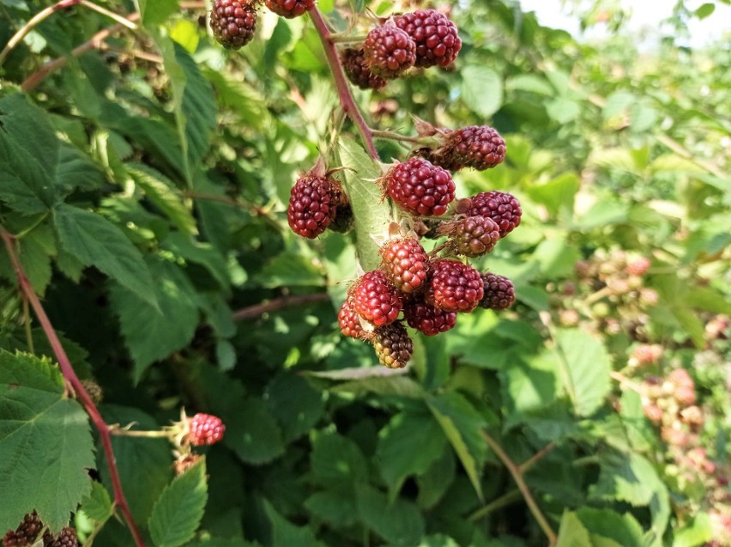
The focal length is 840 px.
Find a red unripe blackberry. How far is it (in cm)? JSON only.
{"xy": [472, 148], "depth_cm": 24.3}
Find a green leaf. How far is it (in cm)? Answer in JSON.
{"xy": [364, 202], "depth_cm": 24.0}
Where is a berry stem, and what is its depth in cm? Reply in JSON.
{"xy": [343, 82], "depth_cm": 24.2}
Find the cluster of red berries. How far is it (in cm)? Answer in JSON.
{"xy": [401, 48], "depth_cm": 23.4}
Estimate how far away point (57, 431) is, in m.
0.26
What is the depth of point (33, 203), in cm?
29.1
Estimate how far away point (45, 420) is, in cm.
26.2
